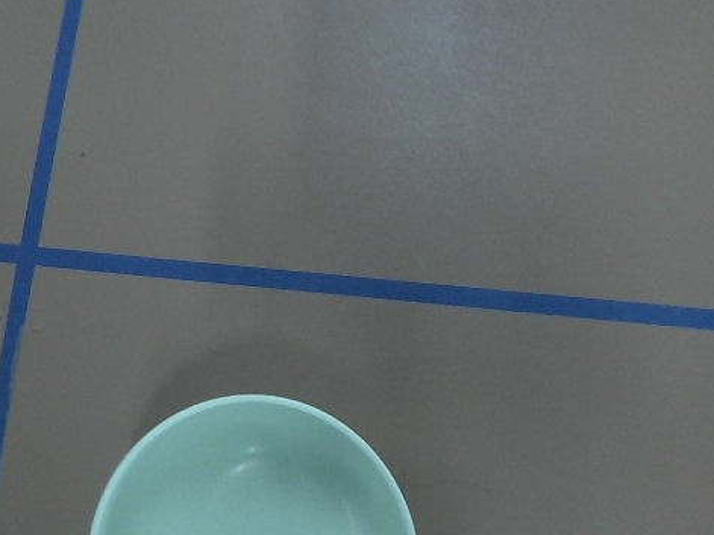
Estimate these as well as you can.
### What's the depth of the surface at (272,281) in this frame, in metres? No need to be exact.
around 0.35 metres

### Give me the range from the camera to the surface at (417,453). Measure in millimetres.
around 338 millimetres

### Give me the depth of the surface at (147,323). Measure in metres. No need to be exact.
around 0.35 metres

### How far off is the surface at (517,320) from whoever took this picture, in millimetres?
around 345 millimetres

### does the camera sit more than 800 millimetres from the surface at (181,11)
no

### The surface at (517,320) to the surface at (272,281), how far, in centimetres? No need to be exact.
around 12 centimetres

